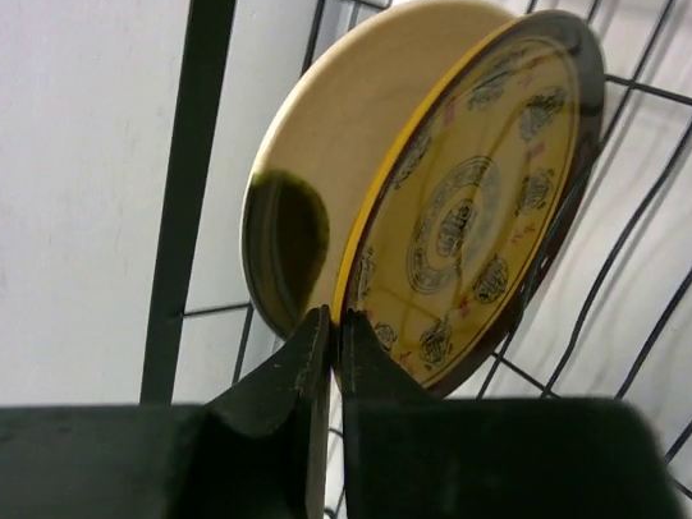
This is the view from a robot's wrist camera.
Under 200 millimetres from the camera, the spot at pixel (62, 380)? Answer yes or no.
No

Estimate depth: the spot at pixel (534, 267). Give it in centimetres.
22.7

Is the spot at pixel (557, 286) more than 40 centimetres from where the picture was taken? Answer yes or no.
No

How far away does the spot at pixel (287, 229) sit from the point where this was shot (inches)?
6.5

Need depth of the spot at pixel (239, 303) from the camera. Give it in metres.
0.424

